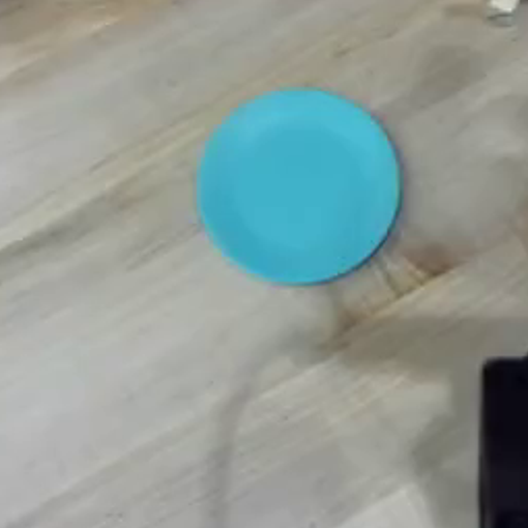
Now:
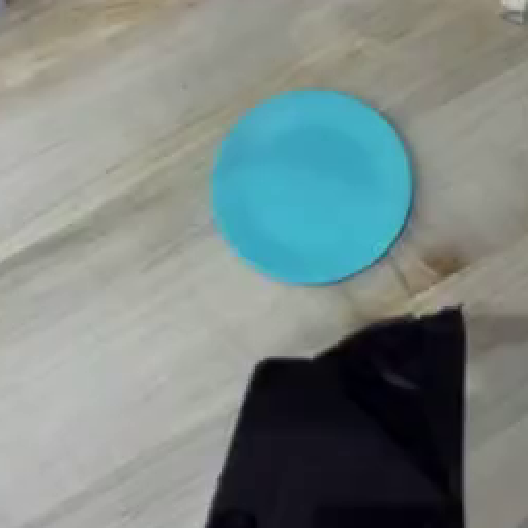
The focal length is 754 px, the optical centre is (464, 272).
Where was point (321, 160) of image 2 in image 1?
[309, 160]
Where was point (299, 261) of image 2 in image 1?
[286, 262]
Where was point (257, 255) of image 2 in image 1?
[244, 255]
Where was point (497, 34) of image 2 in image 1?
[486, 35]
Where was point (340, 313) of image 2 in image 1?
[327, 313]
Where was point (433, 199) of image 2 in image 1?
[421, 200]
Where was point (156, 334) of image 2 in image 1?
[141, 334]
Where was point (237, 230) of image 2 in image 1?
[223, 230]
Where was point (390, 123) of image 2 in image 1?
[378, 123]
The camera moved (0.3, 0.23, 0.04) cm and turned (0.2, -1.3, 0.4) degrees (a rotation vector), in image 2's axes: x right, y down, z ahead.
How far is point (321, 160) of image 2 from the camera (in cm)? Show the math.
Same point in image 1: (309, 160)
Lens distortion: small
With the camera's turn undone = (309, 160) rotated by (-0.2, 1.3, -0.4) degrees = (326, 164)
Parallax in x = 326 − 321 = 5 px, too small to triangulate
Estimated depth ≈ 43.9 cm
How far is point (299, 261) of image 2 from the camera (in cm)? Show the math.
Same point in image 1: (286, 262)
Lens distortion: small
With the camera's turn undone = (286, 262) rotated by (-0.2, 1.3, -0.4) degrees = (304, 266)
Parallax in x = 304 − 299 = 5 px, too small to triangulate
Estimated depth ≈ 42.9 cm
